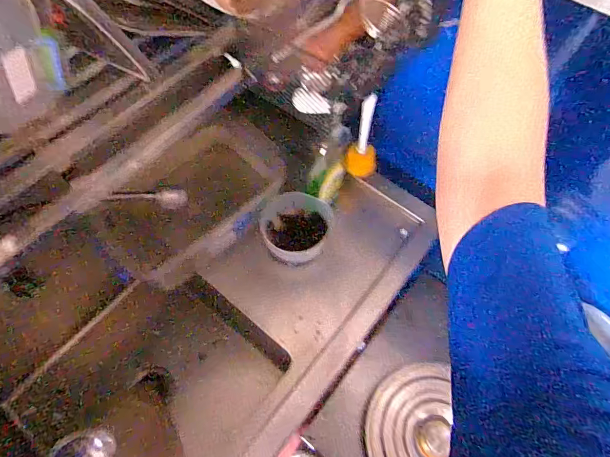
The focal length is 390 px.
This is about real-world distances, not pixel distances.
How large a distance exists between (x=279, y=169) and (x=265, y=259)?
0.200 meters

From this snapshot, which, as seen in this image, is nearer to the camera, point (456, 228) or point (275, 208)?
point (456, 228)

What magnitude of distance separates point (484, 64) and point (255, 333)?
0.653 metres

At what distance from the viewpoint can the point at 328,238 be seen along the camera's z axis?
2.879ft

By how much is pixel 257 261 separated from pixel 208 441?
356mm

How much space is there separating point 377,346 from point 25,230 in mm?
871

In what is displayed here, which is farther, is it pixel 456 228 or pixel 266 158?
pixel 266 158

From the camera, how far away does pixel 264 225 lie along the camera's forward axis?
0.846m

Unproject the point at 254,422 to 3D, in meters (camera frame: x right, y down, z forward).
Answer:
(-0.097, 0.374, 0.741)

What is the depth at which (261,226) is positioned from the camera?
0.845 m

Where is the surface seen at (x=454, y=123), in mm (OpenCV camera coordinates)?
(127, -89, 330)

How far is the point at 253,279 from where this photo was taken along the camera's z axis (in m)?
0.833

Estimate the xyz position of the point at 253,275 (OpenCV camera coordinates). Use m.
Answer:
(-0.113, 0.101, 0.835)

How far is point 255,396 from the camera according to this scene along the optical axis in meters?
0.774

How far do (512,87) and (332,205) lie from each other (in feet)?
1.897

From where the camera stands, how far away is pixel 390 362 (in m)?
1.047

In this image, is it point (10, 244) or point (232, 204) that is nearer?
point (10, 244)

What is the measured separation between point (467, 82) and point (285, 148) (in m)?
0.534

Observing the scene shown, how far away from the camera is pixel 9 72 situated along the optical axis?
37.5 cm

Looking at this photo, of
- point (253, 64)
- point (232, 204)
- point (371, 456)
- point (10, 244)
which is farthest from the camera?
point (371, 456)

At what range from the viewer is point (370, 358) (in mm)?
1054

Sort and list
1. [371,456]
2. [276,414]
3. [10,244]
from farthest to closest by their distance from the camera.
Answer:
[371,456] → [276,414] → [10,244]

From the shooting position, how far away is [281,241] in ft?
2.808
